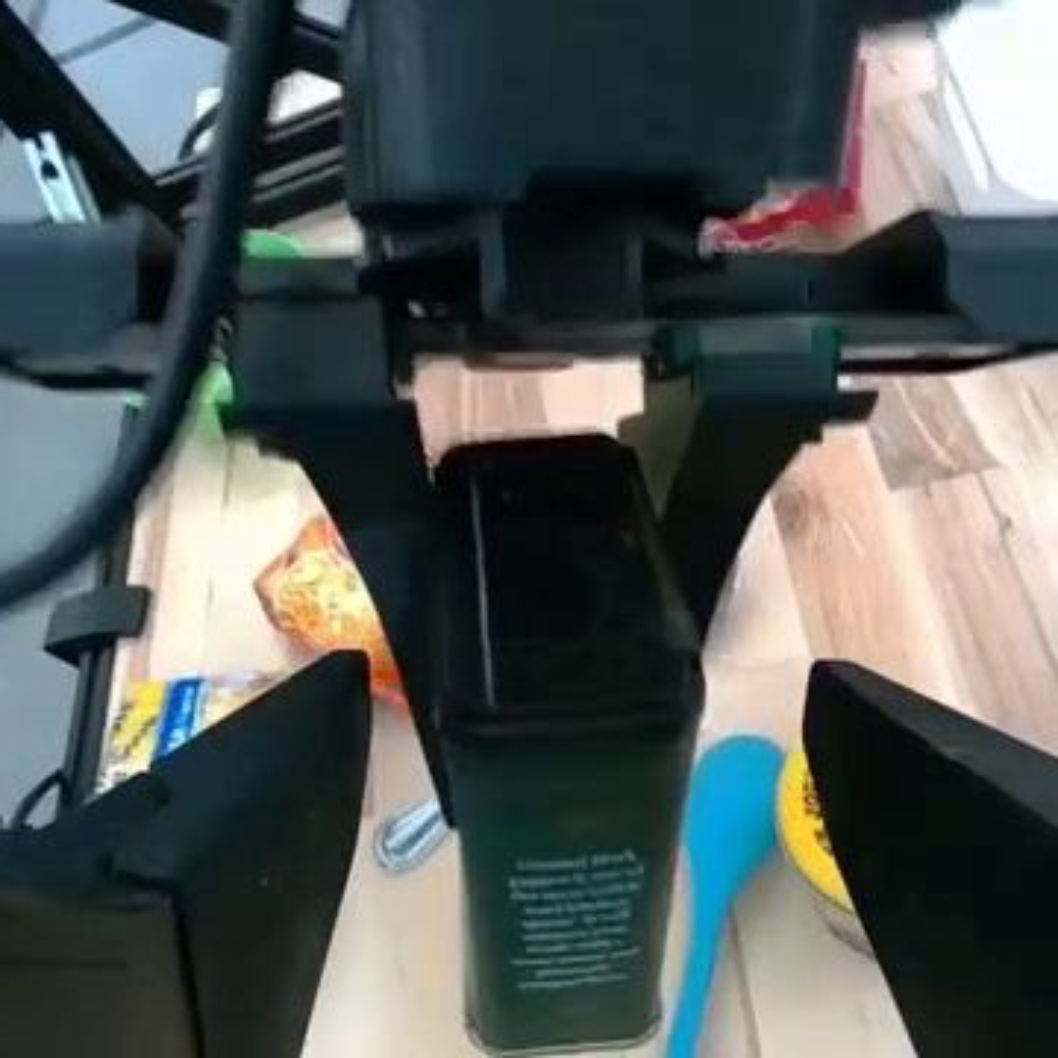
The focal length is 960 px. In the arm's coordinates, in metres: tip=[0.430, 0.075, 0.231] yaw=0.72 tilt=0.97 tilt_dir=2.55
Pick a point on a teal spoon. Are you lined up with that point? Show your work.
Teal spoon: pixel (733, 777)
Spot straight below the gripper: (595, 697)
Gap right in the image ≈ -0.013 m, after correcting for the viewing angle (in raw pixels, the point is right of the landing spot)
Gap up in the image ≈ 0.064 m, after correcting for the viewing angle (in raw pixels, the point is below the landing spot)
Image right, in the arm's axes = (cos(yaw), sin(yaw)) = (cos(0.72), sin(0.72)) = (0.752, 0.659)
Image up, in the arm's axes = (-sin(yaw), cos(yaw)) = (-0.659, 0.752)
Move = gap right × image right + gap up × image up = -0.013 × (0.752, 0.659) + 0.064 × (-0.659, 0.752) = (-0.052, 0.040) m
Target = tip + move = (0.430, 0.075) + (-0.052, 0.040) = (0.378, 0.115) m
Distance to move = √((-0.052)² + 0.040²) = 0.066 m
Lined up (within 0.02 m)? 0.066 ≥ 0.02, so no
